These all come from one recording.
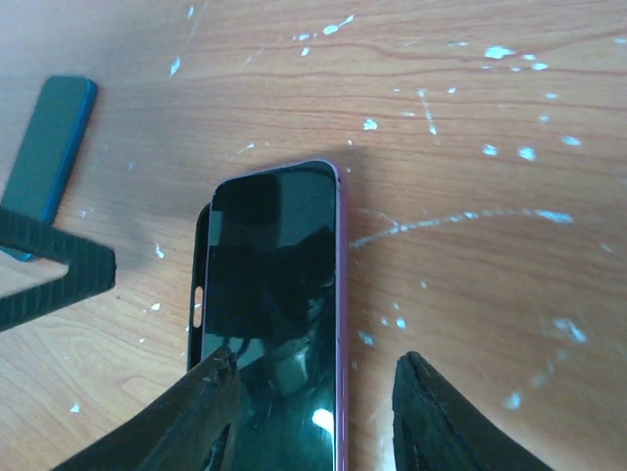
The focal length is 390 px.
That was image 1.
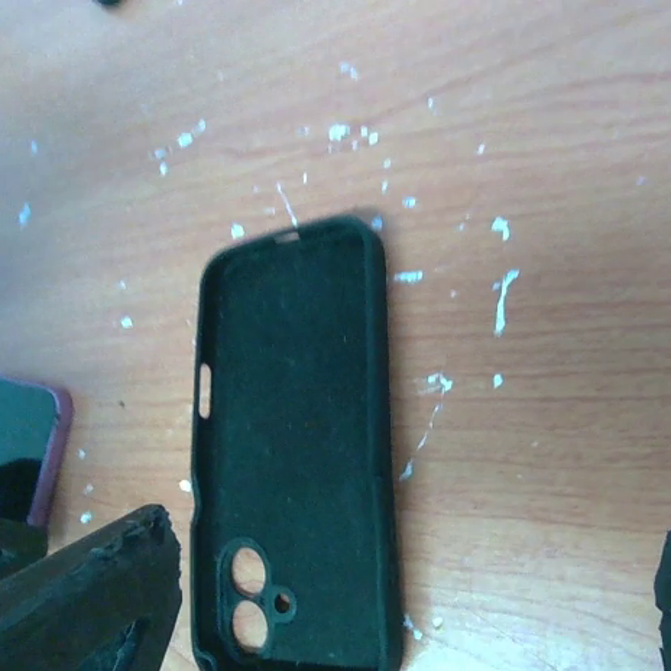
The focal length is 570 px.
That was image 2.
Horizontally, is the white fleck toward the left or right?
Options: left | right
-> right
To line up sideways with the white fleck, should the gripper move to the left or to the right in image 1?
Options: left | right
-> right
